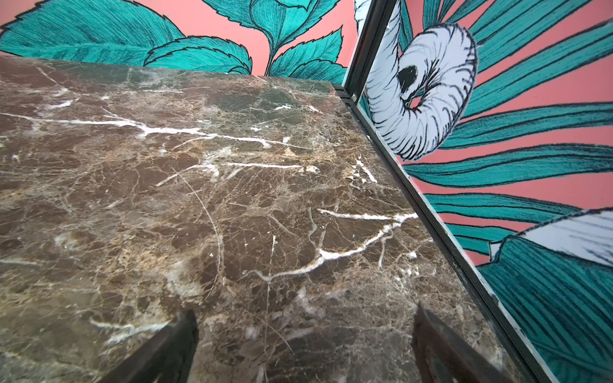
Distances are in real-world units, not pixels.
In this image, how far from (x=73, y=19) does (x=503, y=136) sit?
558 mm

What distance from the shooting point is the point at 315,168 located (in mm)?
257

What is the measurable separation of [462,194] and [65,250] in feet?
1.33

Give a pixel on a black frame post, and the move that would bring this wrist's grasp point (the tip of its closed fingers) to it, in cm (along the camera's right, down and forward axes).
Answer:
(365, 47), offset (11.9, -32.0, 31.8)

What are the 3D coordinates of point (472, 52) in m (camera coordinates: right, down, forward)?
(0.205, -0.162, 0.259)

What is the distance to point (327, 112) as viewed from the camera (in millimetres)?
340

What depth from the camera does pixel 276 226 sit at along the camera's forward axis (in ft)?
0.66

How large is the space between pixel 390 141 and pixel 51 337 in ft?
1.46

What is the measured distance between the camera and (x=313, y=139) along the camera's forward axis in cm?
29.1

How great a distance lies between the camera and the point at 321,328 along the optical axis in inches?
6.19

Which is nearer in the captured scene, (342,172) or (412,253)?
(412,253)

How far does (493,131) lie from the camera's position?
24.5cm

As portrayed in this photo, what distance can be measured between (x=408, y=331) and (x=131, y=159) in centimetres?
28.9

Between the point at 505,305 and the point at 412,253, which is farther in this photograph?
the point at 505,305

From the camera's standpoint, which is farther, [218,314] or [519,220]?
[519,220]

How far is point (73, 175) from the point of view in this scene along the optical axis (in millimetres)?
192

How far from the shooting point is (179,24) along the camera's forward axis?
32.6 centimetres

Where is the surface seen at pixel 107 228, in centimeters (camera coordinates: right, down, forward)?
(-15.6, 2.3, 17.0)
